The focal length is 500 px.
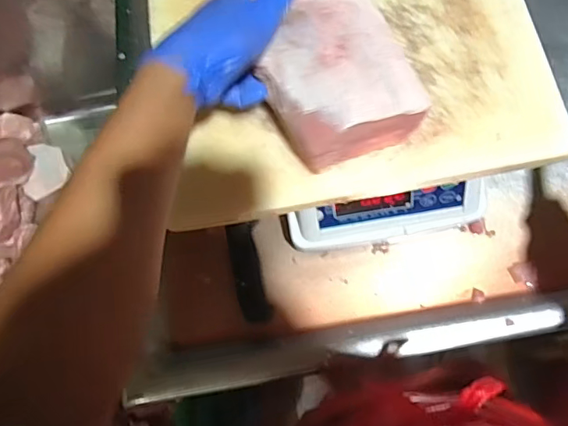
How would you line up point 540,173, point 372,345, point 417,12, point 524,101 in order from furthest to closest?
1. point 540,173
2. point 372,345
3. point 417,12
4. point 524,101

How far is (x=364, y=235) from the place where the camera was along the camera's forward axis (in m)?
0.560

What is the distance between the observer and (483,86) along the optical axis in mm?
449

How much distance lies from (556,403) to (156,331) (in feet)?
2.457

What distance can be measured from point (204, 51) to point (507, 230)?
0.446m

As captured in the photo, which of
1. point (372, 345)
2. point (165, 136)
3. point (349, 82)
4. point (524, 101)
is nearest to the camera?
point (165, 136)

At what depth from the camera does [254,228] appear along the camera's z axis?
61.9 cm

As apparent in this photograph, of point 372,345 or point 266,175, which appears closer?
point 266,175

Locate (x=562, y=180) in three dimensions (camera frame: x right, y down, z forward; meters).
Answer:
(0.360, -0.042, 0.607)

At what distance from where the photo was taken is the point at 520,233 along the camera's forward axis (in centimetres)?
59.5

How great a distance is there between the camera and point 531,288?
575 millimetres

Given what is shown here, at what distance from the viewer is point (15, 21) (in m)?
1.267

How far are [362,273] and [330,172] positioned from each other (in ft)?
0.658

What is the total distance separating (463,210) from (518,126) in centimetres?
13.8

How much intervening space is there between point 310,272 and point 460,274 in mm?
182

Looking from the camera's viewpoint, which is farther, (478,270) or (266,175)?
(478,270)

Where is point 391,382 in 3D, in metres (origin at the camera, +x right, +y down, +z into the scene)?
(0.271, 0.415, 1.255)

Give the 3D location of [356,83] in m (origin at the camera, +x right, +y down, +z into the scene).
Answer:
(0.059, -0.106, 0.395)

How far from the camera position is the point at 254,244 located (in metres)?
0.613

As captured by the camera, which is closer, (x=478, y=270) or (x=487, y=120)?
(x=487, y=120)

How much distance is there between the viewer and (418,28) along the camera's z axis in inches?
18.84

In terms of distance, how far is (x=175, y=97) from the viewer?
0.315 meters

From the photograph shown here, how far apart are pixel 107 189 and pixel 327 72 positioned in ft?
0.644
